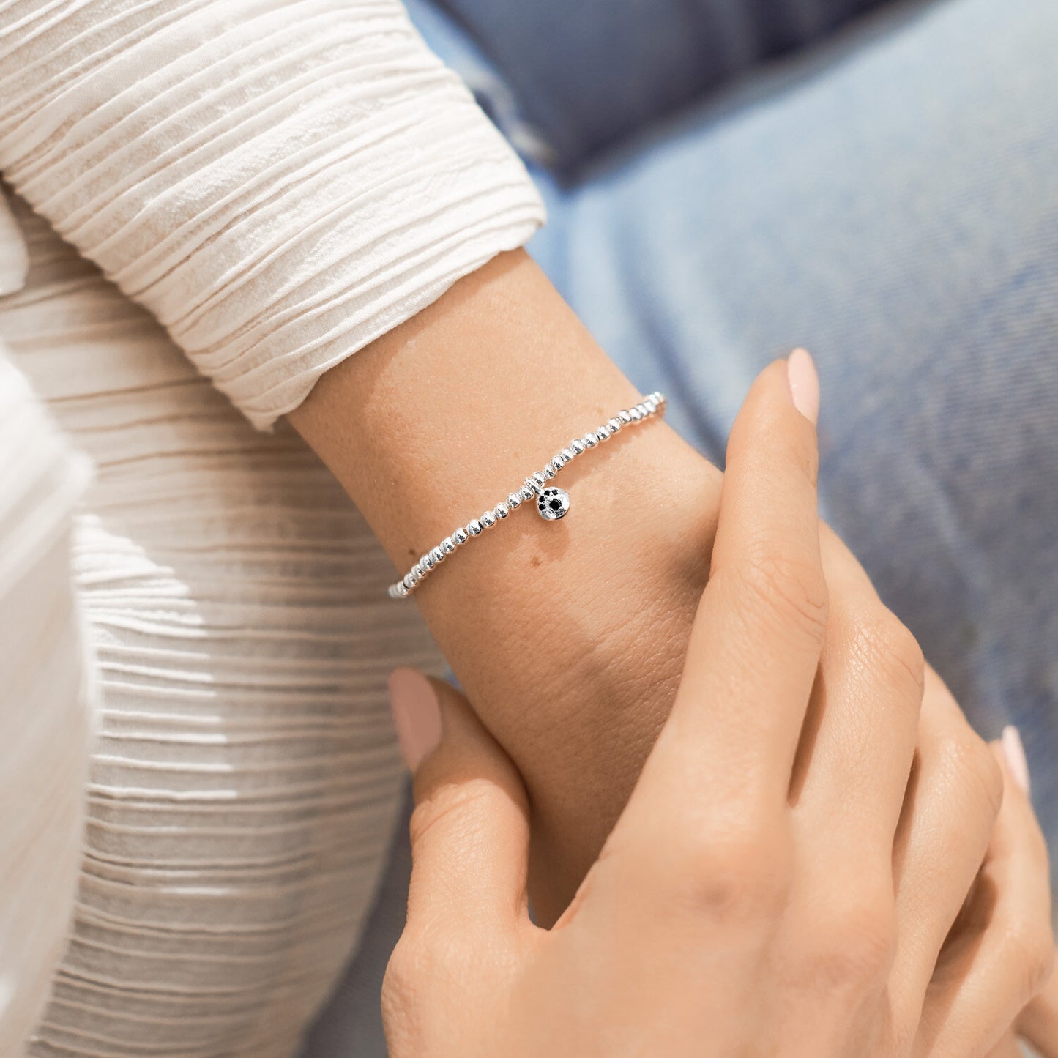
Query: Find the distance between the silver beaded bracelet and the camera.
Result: around 21.4 centimetres
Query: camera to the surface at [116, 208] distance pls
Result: around 21.3 centimetres
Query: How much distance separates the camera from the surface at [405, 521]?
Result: around 22.1 centimetres
